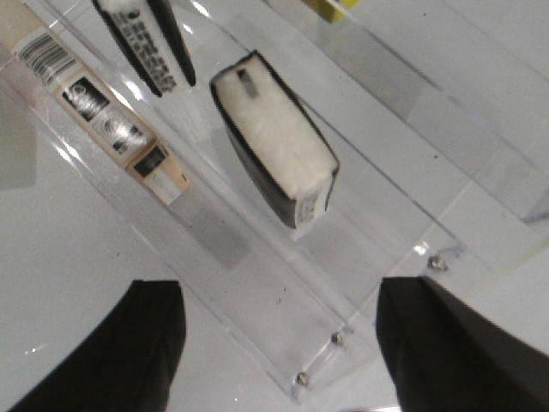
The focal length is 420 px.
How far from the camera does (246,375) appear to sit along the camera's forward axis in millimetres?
269

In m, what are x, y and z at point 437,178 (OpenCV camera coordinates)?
(0.117, -0.013, 0.300)

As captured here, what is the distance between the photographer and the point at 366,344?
27.3 cm

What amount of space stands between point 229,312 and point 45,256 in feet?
0.425

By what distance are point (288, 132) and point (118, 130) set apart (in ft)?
0.350

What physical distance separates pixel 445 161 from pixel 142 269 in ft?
0.734

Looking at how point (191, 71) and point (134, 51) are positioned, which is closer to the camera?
point (134, 51)

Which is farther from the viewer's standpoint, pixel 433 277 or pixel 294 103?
pixel 433 277

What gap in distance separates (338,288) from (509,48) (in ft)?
0.744

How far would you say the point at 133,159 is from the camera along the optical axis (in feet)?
0.693

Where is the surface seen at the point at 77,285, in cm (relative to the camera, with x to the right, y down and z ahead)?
(-12.8, 5.9, 28.2)

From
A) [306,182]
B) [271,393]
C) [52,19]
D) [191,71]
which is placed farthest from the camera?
[52,19]

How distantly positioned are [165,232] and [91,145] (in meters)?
0.083

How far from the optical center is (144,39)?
0.183m

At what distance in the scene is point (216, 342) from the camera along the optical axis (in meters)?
0.273

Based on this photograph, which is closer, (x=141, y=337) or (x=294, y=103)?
(x=141, y=337)

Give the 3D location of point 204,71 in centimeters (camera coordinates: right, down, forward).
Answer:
(-5.0, -9.3, 31.7)

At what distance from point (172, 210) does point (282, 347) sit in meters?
0.117

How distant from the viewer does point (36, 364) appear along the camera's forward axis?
10.62 inches

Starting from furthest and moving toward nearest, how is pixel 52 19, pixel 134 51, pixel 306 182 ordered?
pixel 52 19, pixel 134 51, pixel 306 182

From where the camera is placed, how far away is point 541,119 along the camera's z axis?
12.26 inches

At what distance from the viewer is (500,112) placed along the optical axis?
312 mm

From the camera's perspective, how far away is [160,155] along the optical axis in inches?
8.89
